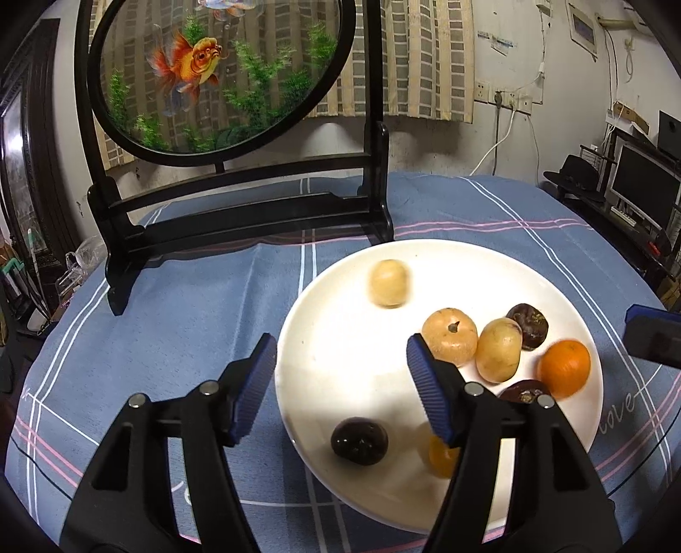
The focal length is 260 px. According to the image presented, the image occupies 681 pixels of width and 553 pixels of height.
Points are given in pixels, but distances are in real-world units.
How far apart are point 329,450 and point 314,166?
252 mm

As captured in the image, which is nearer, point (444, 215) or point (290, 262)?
point (290, 262)

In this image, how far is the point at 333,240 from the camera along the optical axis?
1.061 feet

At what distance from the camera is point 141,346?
0.190m

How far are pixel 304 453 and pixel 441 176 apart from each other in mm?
479

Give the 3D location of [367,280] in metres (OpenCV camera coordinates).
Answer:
(0.025, 0.010, 0.234)

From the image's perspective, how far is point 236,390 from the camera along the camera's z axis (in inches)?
2.96

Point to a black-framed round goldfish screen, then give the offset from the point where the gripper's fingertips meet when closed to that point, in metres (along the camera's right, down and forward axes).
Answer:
(221, 77), offset (-0.116, -0.224, 0.055)

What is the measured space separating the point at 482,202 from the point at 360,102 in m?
0.545

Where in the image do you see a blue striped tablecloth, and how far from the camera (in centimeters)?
[192, 323], 21.4 centimeters

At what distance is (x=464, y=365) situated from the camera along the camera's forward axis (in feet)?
0.560

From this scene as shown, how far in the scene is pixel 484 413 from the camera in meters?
0.061

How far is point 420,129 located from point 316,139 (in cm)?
37.8

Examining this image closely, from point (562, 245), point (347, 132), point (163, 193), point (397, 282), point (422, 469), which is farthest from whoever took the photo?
point (347, 132)

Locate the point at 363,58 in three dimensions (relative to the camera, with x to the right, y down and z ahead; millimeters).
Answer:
(69, -633, 596)

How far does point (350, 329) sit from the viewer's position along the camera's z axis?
20.3 cm

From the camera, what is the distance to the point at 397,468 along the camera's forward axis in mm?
117

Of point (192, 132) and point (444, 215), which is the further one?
point (444, 215)

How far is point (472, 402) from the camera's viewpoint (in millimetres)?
68
